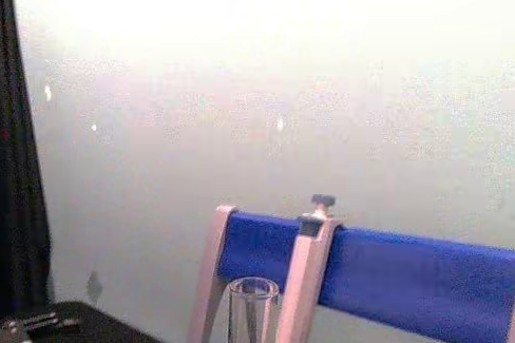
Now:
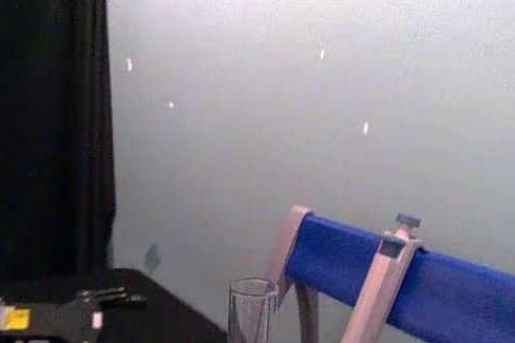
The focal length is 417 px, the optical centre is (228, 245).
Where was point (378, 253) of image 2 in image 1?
[299, 235]
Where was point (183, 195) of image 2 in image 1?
[116, 218]
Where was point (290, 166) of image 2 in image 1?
[216, 172]
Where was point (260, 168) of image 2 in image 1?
[187, 178]
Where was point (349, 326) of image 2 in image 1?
[282, 313]
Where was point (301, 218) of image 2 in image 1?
[226, 217]
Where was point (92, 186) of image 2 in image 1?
[22, 221]
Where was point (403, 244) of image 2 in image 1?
[322, 223]
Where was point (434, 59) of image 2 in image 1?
[333, 51]
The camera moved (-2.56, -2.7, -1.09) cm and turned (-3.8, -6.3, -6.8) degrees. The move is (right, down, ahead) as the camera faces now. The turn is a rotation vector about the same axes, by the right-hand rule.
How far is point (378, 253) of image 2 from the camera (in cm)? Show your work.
Same point in image 1: (299, 235)
Lens distortion: small
With the camera's turn undone = (299, 235) rotated by (3.8, 6.3, 6.8) degrees = (350, 218)
Parallax in y = 218 - 253 = -35 px
Pixels from centre = 218 - 245 = -27 px
Depth = (focal length * move down - pixels from centre * move ahead) / parallax = (417 * (-2.7) - (-27) * (-1.09)) / (-35) = (-1125.9 - 29.43) / (-35) = -1155.33 / (-35) = 33.0 cm
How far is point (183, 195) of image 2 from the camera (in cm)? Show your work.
Same point in image 1: (116, 218)
Lens distortion: small
With the camera's turn undone = (116, 218) rotated by (3.8, 6.3, 6.8) degrees = (169, 181)
Parallax in x = 169 - 183 = -14 px
Pixels from centre = 169 - 228 = -59 px
Depth = (focal length * move right - pixels from centre * move ahead) / parallax = (417 * (-2.56) - (-59) * (-1.09)) / (-14) = (-1067.52 - 64.31) / (-14) = -1131.83 / (-14) = 80.8 cm
